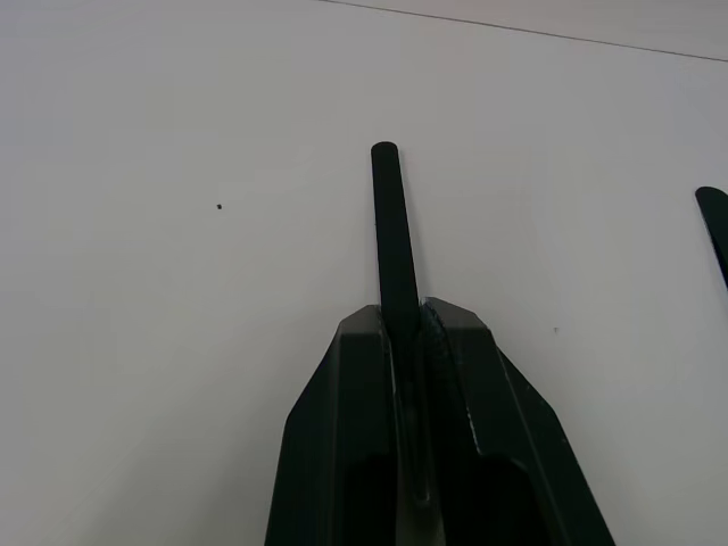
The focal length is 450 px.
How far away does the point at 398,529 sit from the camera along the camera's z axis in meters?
0.074

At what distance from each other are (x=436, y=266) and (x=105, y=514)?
0.269 feet

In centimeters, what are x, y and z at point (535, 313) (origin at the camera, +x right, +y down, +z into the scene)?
(3.8, 0.9, 10.1)

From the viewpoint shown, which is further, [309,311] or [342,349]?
[309,311]

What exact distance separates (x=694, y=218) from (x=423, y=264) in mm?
79

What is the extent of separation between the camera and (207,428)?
0.085 meters

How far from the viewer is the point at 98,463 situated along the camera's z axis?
3.22 inches

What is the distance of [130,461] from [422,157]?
0.107 metres

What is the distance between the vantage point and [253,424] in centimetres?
8.5

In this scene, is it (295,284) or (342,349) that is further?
(295,284)

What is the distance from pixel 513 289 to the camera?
10.5cm

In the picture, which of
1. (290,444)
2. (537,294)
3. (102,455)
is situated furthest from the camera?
(537,294)

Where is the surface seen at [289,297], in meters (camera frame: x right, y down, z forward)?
(-0.017, 0.006, 0.103)

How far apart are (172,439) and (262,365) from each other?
21 millimetres

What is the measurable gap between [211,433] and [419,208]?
0.244 ft

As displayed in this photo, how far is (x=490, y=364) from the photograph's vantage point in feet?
0.222

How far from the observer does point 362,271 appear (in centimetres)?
10.7

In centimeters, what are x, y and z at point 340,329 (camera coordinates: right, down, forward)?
(-0.4, 1.0, 8.0)

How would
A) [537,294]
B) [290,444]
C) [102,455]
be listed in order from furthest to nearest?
[537,294]
[102,455]
[290,444]

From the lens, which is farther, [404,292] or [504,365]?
[404,292]

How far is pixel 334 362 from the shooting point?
0.231 ft

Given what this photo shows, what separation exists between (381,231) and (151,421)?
0.066 meters

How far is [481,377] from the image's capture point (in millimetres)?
66
